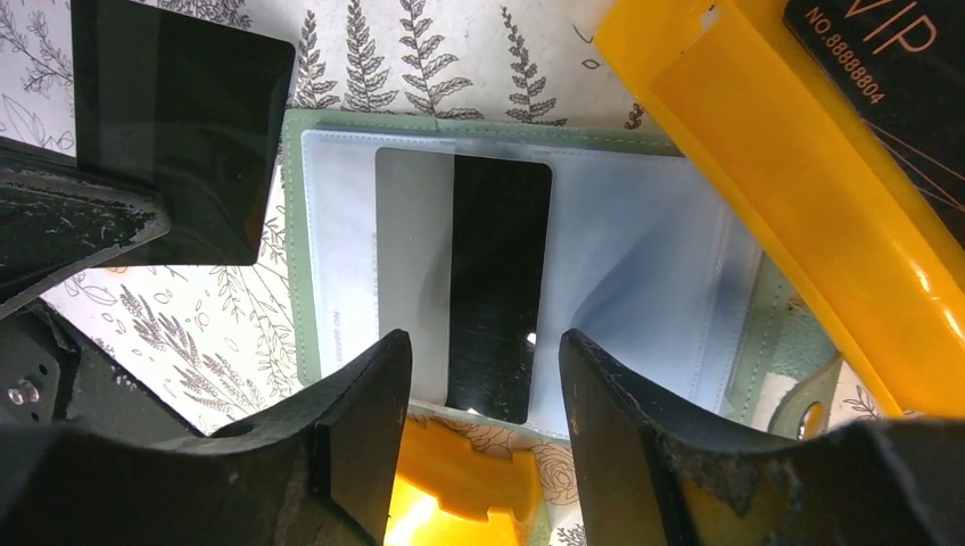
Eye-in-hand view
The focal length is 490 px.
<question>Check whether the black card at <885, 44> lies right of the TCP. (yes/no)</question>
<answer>yes</answer>
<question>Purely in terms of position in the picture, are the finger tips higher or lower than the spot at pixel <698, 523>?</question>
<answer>higher</answer>
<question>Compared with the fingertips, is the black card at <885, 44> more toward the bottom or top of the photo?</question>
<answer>top</answer>
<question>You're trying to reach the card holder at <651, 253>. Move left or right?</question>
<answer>right</answer>
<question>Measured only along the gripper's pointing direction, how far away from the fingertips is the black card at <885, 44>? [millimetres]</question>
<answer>22</answer>
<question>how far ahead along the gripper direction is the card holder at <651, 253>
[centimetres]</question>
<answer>1.2</answer>
